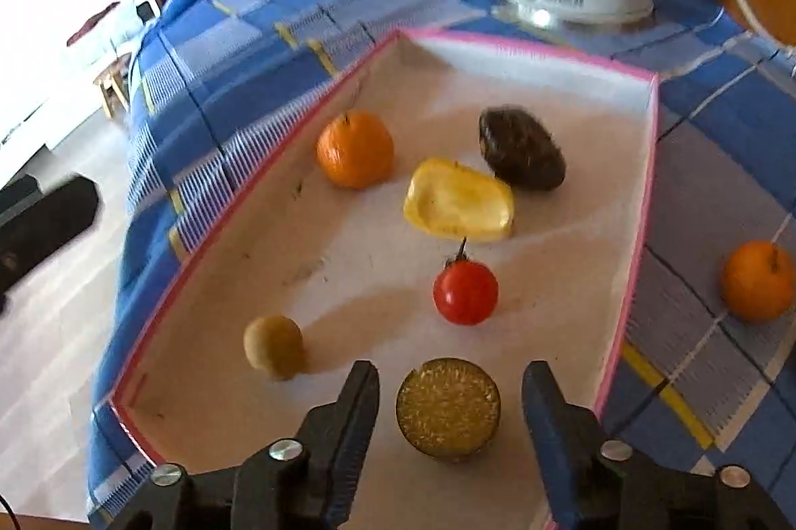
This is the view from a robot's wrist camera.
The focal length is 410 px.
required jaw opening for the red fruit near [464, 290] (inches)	1.0
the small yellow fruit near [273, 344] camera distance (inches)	6.1
